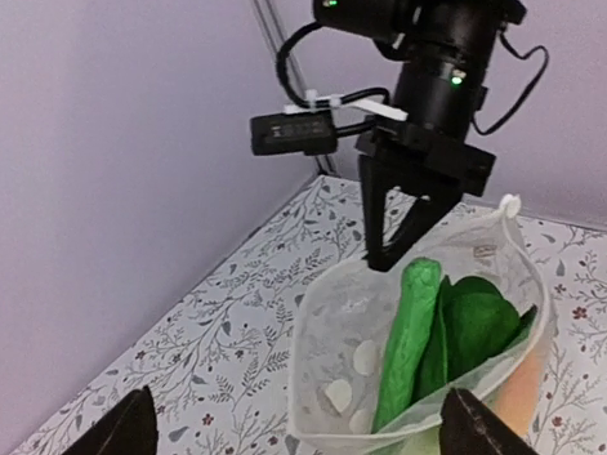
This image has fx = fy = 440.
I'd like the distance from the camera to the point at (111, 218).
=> Around 63.4 cm.
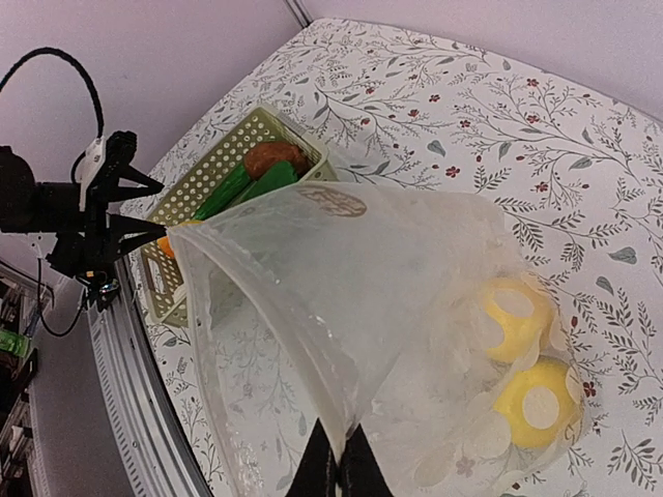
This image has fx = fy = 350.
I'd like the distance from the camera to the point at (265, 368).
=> Around 39.1 cm.
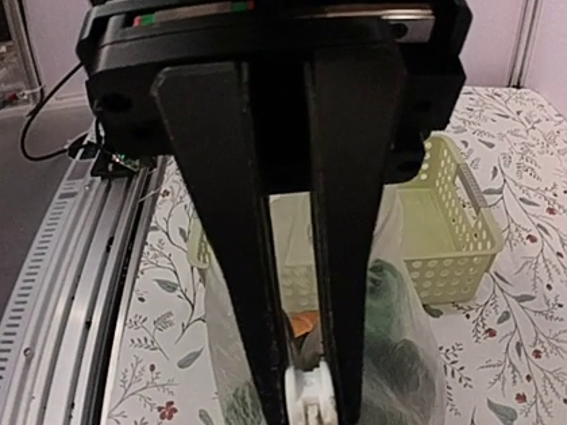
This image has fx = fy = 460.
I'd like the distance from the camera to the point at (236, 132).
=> Around 9.0 cm.
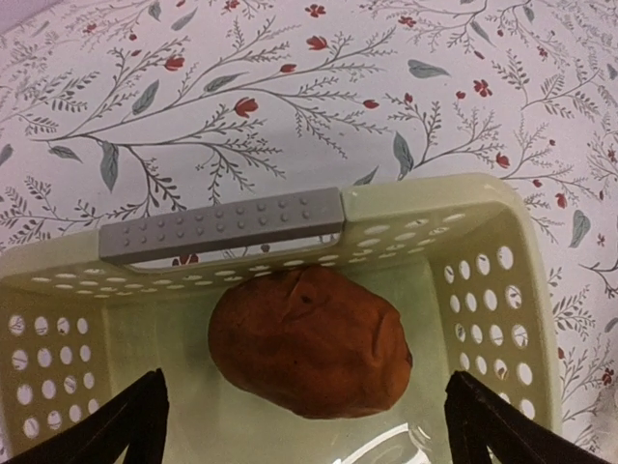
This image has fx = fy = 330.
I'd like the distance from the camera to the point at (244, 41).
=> Around 21.5 cm.
